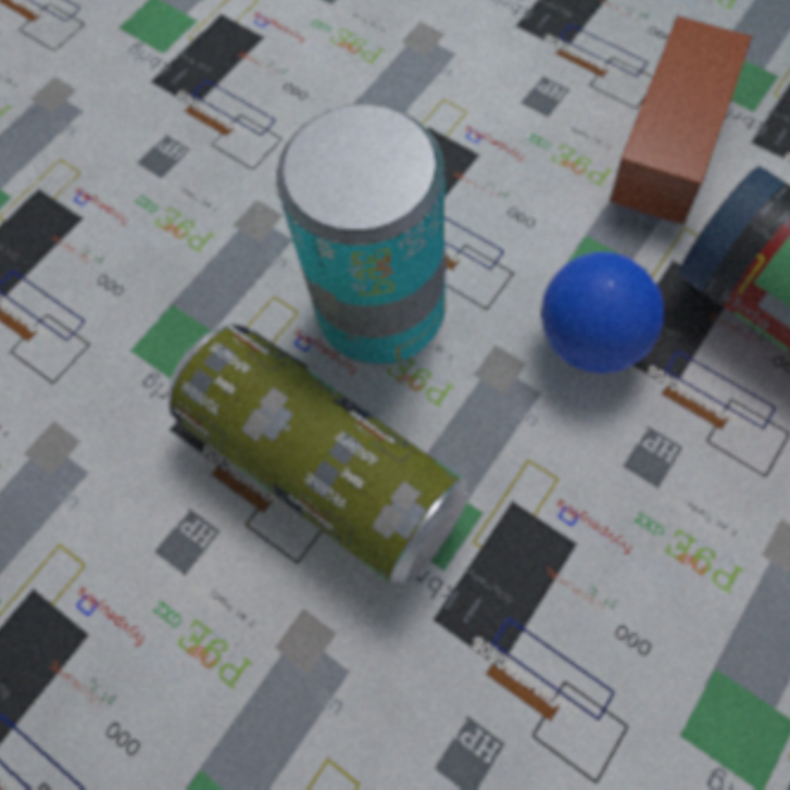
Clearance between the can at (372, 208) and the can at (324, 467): 2.2cm
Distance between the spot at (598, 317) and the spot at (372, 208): 11.8cm
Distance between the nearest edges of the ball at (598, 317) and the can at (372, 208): 4.6cm
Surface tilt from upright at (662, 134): 90 degrees
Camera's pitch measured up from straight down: 22 degrees
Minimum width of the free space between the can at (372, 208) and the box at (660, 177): 10.3cm
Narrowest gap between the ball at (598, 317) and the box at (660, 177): 5.2cm
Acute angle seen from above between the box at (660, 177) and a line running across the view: 67 degrees
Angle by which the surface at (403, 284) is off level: 90 degrees
